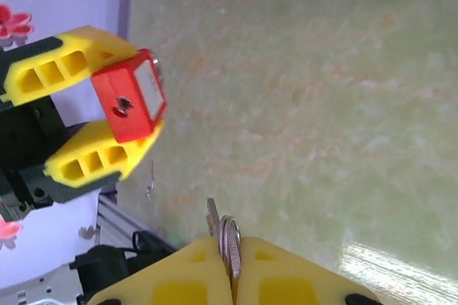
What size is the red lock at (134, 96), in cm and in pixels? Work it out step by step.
Real span ≈ 3.9 cm
Opposite edges: (120, 61), (150, 134)
Span in the image = √((150 − 120)² + (134 − 61)²) = 79 px
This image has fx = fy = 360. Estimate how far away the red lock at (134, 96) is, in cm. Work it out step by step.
Depth = focal length × real span ÷ span in the image = 360 × 3.9 ÷ 79 = 17.8 cm
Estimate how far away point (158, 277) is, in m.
0.071
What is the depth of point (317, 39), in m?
0.375
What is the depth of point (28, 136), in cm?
20.6
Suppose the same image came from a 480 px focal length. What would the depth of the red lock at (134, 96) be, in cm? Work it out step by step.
Depth = focal length × real span ÷ span in the image = 480 × 3.9 ÷ 79 = 23.7 cm
